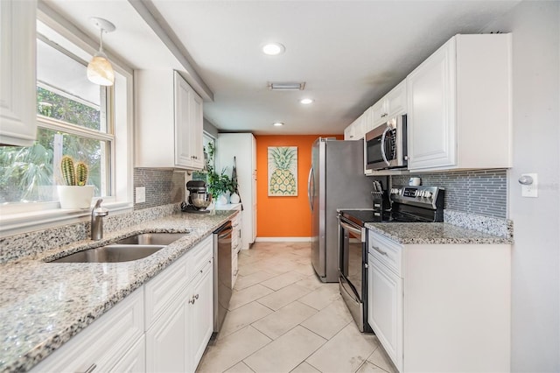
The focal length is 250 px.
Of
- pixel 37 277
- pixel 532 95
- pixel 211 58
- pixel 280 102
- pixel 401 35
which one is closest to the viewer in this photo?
pixel 37 277

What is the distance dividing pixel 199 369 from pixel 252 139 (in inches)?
146

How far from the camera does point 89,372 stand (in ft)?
2.24

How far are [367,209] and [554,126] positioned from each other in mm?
1908

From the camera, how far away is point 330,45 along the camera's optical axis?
1812 millimetres

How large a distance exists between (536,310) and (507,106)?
3.70 ft

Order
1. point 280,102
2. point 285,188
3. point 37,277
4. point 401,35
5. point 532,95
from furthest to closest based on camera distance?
point 285,188 > point 280,102 > point 401,35 > point 532,95 > point 37,277

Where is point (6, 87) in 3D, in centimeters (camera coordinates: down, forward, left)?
(-29, 74, 81)

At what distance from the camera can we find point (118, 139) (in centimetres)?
194

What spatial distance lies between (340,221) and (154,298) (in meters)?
2.17

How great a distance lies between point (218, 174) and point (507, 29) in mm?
4094

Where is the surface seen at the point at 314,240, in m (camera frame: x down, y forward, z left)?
(0.76, 3.54, -0.49)

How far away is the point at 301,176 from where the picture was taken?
5.26m

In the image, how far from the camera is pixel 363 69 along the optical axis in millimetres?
2209

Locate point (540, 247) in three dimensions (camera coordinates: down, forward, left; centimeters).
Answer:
(32, 129, -135)

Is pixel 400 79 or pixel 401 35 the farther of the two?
pixel 400 79

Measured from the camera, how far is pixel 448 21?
5.13 ft

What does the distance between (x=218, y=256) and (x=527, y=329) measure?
1.94 metres

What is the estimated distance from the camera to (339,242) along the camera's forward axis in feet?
9.52

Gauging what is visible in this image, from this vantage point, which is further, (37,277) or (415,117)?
(415,117)

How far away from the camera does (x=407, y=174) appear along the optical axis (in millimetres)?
2654

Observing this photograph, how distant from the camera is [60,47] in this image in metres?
1.49

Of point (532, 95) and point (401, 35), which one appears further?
point (401, 35)
